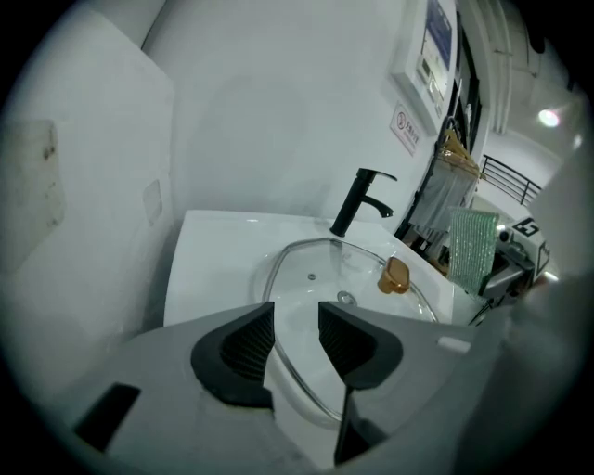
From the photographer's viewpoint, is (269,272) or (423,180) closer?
(269,272)

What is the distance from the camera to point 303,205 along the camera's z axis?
0.391 meters

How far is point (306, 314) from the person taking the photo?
162mm

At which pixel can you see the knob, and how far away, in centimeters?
(394, 275), 14.5 centimeters

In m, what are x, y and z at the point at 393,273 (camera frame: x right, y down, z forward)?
(0.117, 0.046, 0.147)

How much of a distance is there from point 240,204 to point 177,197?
0.139 meters

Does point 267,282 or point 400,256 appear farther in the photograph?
point 400,256

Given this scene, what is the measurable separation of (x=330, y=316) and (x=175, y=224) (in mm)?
347

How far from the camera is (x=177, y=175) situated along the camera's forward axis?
0.212 metres

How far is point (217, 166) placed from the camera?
0.800 feet

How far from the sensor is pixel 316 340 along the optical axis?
13.4 centimetres

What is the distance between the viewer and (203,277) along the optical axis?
0.481ft

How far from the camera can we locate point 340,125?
0.987 feet

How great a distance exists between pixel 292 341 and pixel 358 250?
9.91 inches

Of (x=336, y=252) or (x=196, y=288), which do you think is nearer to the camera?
(x=196, y=288)

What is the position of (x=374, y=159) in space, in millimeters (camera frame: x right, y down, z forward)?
(261, -258, 405)

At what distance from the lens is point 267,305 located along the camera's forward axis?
10.1 centimetres

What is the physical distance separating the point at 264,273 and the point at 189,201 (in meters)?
0.230

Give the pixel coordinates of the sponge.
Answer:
(473,248)
